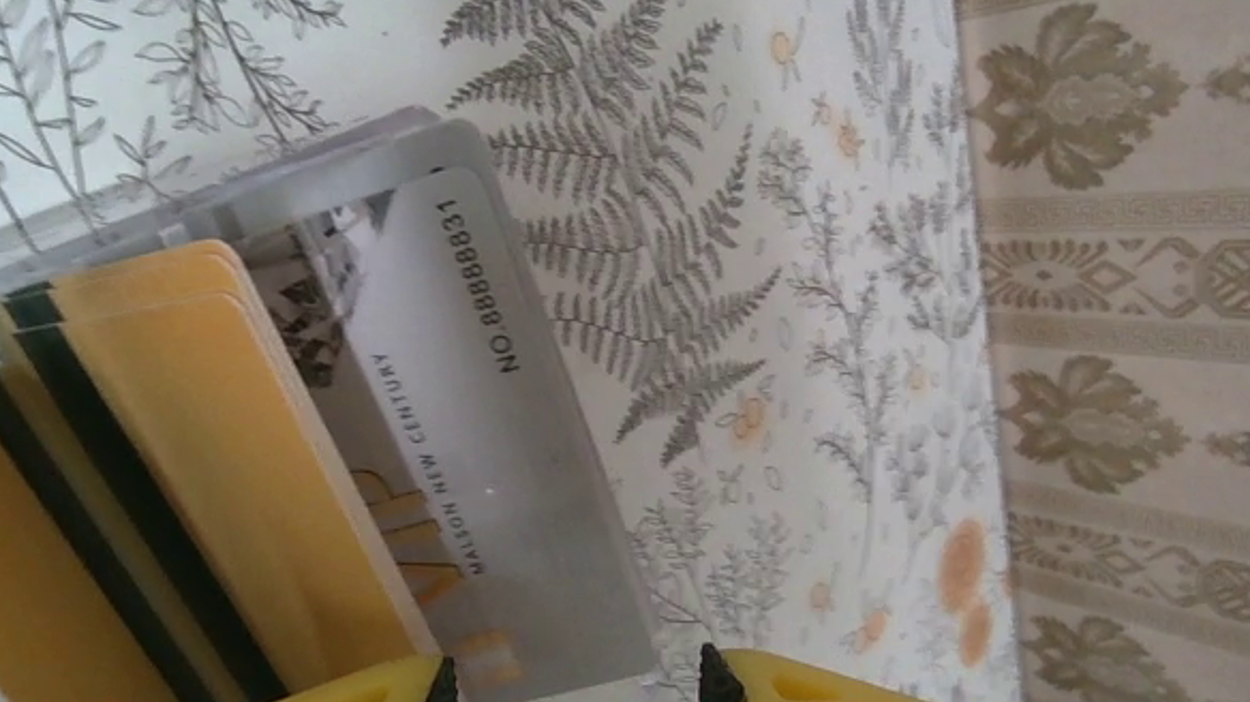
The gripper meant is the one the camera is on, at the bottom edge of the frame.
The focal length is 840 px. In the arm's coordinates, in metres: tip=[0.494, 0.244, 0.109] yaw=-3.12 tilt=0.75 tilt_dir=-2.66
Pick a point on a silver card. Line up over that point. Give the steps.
Silver card: pixel (504, 480)
Where the gripper would land: (398, 584)
Offset right in the picture ~ 0.011 m
Offset up in the picture ~ 0.017 m
Picture right, in the arm's axes = (cos(yaw), sin(yaw)) = (cos(-3.12), sin(-3.12)) = (-1.000, -0.022)
Picture up, in the arm's axes = (-sin(yaw), cos(yaw)) = (0.022, -1.000)
Move = offset right * picture right + offset up * picture up = 0.011 * (-1.000, -0.022) + 0.017 * (0.022, -1.000) = (-0.011, -0.017) m
Goal = tip + move = (0.494, 0.244) + (-0.011, -0.017) = (0.483, 0.227) m
Distance to move = sqrt((-0.011)**2 + (-0.017)**2) = 0.02025 m
Lined up already (within 0.02 m)? 0.02025 >= 0.02, so no
